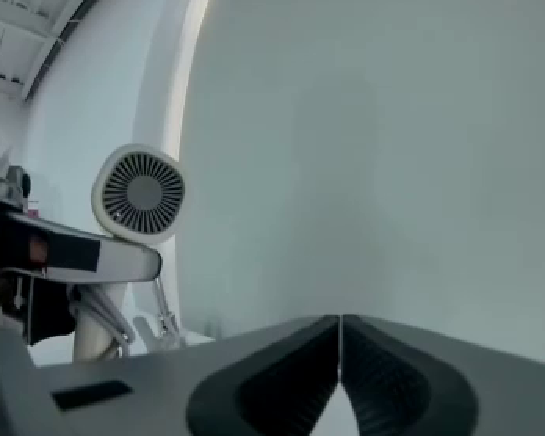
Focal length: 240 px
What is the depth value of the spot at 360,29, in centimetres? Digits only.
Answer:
45.4
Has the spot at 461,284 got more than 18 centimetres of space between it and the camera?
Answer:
yes
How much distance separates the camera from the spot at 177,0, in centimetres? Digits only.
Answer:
68.4
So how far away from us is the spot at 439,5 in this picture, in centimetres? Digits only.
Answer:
34.5
